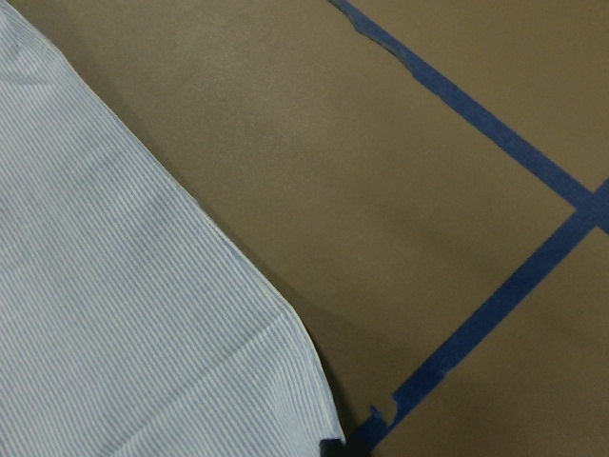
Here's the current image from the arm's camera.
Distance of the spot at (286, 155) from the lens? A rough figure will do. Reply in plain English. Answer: By my estimate, the spot at (286, 155) is 221 millimeters from the camera.
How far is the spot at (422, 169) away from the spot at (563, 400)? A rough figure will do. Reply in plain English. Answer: The 3D distance between the spot at (422, 169) and the spot at (563, 400) comes to 112 millimeters.
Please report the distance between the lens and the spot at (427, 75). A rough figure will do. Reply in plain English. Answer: The scene depth at the spot at (427, 75) is 216 millimeters.
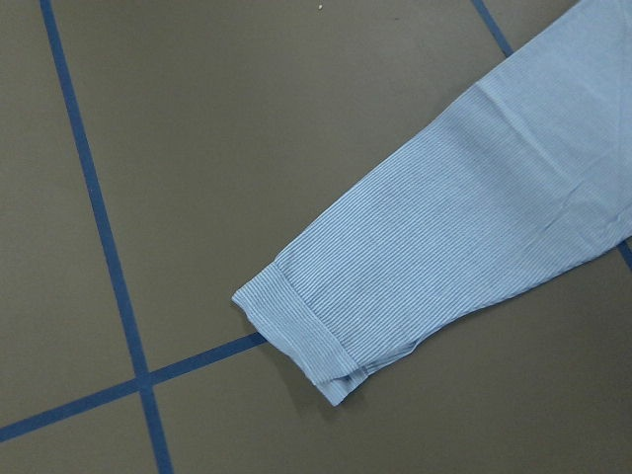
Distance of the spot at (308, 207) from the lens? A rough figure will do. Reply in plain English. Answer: By my estimate, the spot at (308, 207) is 387 millimeters from the camera.
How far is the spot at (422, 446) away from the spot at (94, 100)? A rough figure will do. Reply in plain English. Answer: The 3D distance between the spot at (422, 446) and the spot at (94, 100) comes to 396 millimeters.
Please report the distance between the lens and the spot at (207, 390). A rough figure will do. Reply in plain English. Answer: The scene depth at the spot at (207, 390) is 341 millimeters.
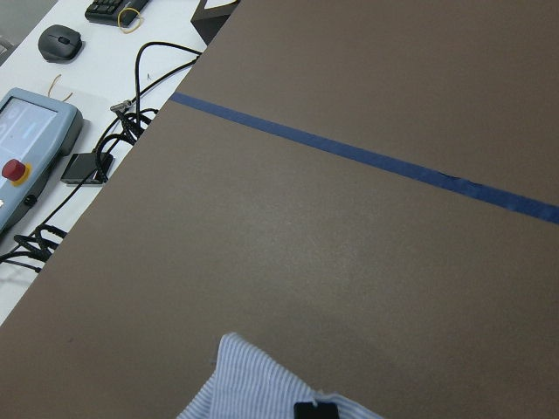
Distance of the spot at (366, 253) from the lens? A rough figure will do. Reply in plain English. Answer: By my estimate, the spot at (366, 253) is 243 millimeters from the camera.
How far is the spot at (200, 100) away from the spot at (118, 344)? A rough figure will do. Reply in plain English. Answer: The 3D distance between the spot at (200, 100) and the spot at (118, 344) comes to 218 millimeters.
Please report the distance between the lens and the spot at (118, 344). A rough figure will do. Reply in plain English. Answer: The scene depth at the spot at (118, 344) is 282 millimeters.
